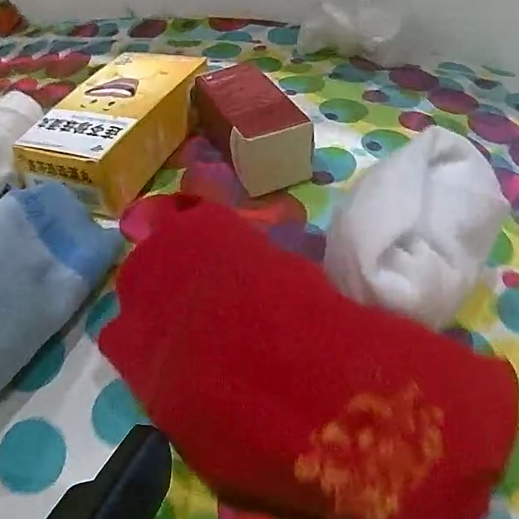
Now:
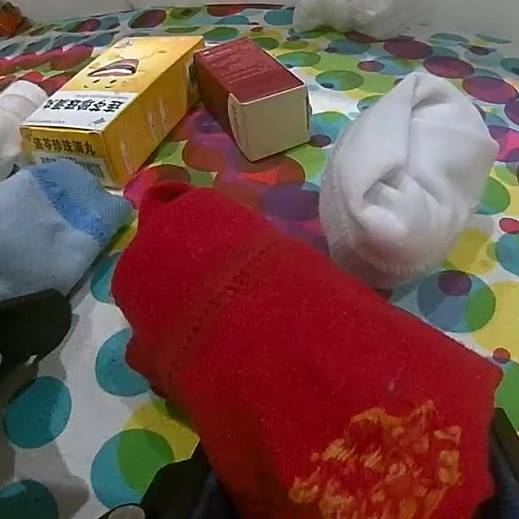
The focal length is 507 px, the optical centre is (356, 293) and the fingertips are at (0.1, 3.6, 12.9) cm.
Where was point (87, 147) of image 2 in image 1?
[83, 175]
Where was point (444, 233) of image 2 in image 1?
[454, 296]
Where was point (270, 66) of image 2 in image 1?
[274, 97]
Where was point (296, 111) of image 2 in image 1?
[300, 147]
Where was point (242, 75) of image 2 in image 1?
[245, 106]
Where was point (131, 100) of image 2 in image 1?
[130, 127]
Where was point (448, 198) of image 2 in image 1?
[460, 261]
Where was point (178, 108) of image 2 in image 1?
[177, 133]
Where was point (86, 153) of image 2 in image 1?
[81, 181]
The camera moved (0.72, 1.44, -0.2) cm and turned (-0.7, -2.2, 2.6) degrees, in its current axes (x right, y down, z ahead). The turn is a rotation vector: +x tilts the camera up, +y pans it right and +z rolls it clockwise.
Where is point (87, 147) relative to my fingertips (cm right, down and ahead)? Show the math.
In image 1: (83, 175)
Lens distortion: too large to triangulate
Depth: about 17.0 cm
Right of the camera: about -10.4 cm
Down from the camera: about -5.6 cm
Offset = (right, down, depth) - fingertips = (-10.4, -5.6, 17.0) - (0.1, 3.6, 12.9) = (-10.5, -9.2, 4.1) cm
Between the fingers? no
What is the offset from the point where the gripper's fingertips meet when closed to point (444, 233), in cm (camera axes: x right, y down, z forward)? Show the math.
In image 1: (454, 296)
Lens distortion: small
With the camera's turn undone = (454, 296) rotated by (0.7, 2.2, -2.6) degrees = (474, 285)
Shift in y = 285 - 233 = 52 px
Pixels from centre = 285 - 293 = -8 px
Depth = (focal length * move down - pixels from centre * move ahead) / shift = (507 * 1.44 - (-8) * (-0.2)) / 52 = (730.08 - 1.6) / 52 = 728.48 / 52 = 14.0 cm
Right of the camera = (x - centre x) * depth / focal length = (444 - 356) * 14.0 / 507 = 2.4 cm
Down from the camera = (y - centre y) * depth / focal length = (233 - 293) * 14.0 / 507 = -1.7 cm
Offset = (right, down, depth) - fingertips = (2.4, -1.7, 14.0) - (0.1, 3.6, 12.9) = (2.3, -5.3, 1.1) cm
Between the fingers? no
